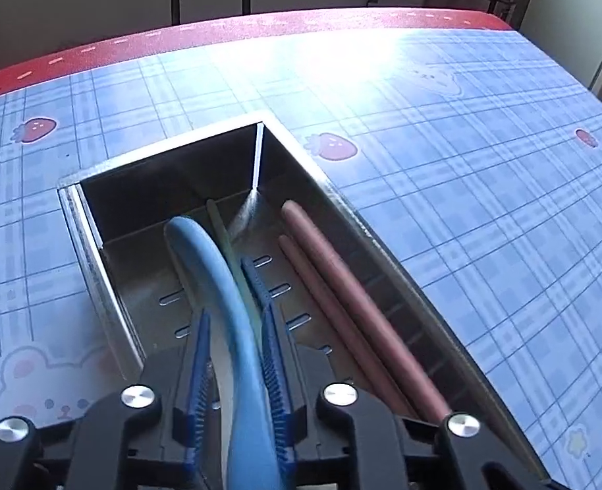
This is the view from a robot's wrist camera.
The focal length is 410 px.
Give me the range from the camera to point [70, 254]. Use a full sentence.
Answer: Along the camera's viewing axis, point [70, 254] is 162 millimetres out.
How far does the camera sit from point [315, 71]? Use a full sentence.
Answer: From the lens, point [315, 71] is about 275 millimetres away.
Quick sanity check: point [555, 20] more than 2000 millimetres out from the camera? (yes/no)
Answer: No
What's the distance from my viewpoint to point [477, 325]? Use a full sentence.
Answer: In this image, the depth of point [477, 325] is roughly 176 millimetres.
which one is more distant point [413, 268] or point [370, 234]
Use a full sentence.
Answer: For point [413, 268] versus point [370, 234], the deeper object is point [413, 268].
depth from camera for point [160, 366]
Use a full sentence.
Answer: From the viewpoint of this photo, point [160, 366] is 89 millimetres away.
